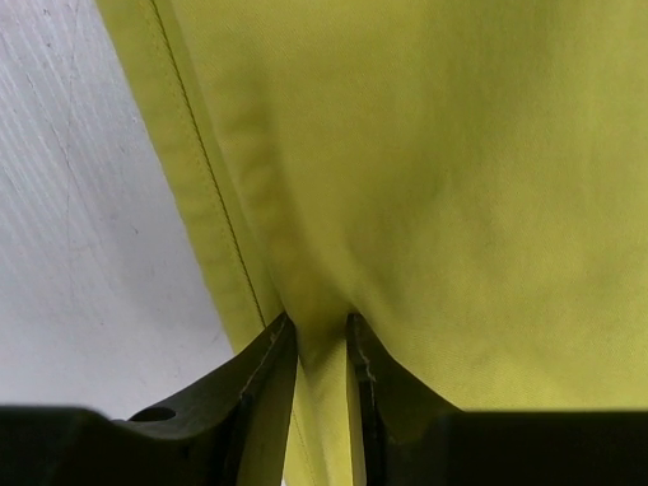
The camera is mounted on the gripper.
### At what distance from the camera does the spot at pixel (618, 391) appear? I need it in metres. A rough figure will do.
I'd say 0.17 m.

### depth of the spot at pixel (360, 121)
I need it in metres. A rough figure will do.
Around 0.12 m.

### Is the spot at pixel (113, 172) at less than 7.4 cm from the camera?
no

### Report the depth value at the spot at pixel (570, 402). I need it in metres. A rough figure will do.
Roughly 0.17 m from the viewpoint.

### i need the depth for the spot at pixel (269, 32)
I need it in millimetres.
Its depth is about 111 mm.

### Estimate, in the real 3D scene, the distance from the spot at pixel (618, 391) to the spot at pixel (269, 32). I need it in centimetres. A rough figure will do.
I'd say 16 cm.

